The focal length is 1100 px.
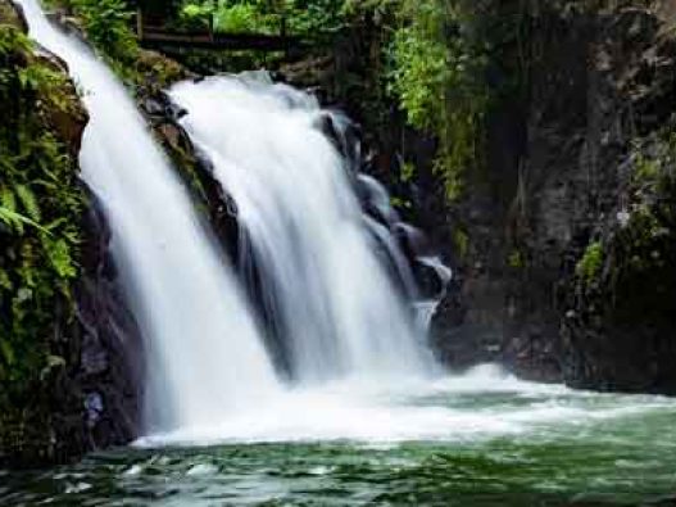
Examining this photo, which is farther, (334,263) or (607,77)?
(334,263)

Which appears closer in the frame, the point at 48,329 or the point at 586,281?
the point at 48,329

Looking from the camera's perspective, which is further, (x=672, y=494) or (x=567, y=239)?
(x=567, y=239)

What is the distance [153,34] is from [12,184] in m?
13.7

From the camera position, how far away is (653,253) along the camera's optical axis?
1164 cm

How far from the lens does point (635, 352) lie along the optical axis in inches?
486

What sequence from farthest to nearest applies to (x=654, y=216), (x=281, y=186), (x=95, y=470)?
(x=281, y=186) > (x=654, y=216) > (x=95, y=470)

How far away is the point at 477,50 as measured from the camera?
15135 millimetres

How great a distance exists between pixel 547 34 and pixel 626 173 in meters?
2.89

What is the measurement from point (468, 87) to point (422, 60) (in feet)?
2.88

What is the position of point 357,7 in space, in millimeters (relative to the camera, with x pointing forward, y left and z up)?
(19896, -351, 4450)

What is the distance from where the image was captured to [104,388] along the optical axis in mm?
9113

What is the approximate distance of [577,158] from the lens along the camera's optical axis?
46.2 ft

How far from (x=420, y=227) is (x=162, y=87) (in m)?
4.76

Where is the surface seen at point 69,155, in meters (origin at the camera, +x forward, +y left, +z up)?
(9.16, 2.17, 0.79)

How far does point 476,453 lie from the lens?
25.5 ft

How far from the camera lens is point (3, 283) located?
7.57m

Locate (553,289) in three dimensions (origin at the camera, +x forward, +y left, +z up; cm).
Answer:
(1433, -284, -47)

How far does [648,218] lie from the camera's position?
11.7 metres

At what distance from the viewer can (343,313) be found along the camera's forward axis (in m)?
16.1

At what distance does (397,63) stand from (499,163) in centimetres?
337

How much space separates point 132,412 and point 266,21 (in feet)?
50.6

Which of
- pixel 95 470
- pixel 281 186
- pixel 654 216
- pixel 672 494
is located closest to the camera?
pixel 672 494
